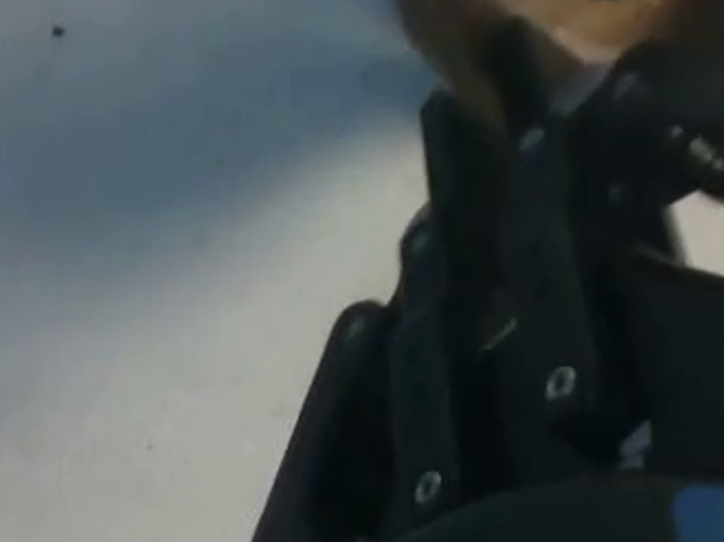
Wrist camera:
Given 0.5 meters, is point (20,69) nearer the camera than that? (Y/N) Y
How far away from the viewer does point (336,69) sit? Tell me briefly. Roughly 0.261 meters.
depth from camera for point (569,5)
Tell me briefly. Roughly 0.251 meters.
